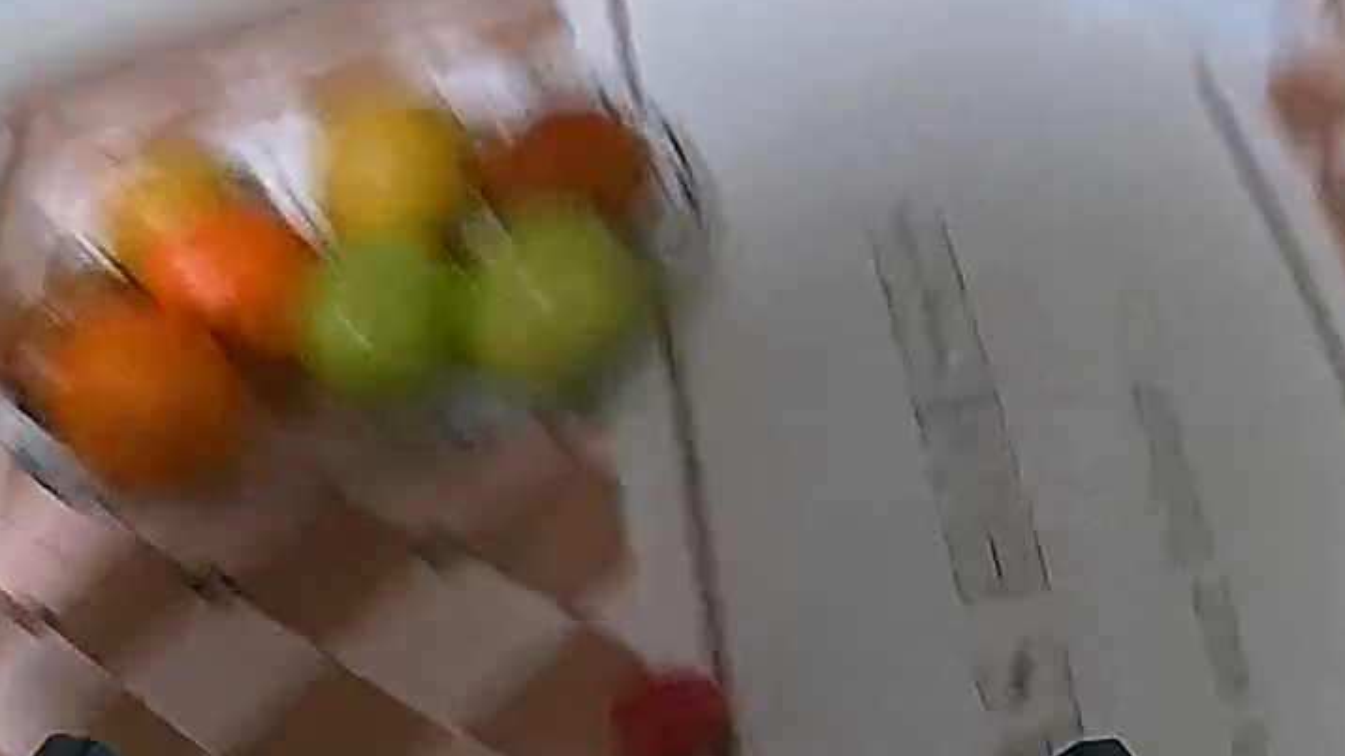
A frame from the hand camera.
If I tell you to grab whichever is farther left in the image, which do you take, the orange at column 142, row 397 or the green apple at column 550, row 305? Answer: The orange.
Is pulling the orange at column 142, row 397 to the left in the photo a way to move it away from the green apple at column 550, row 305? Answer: Yes.
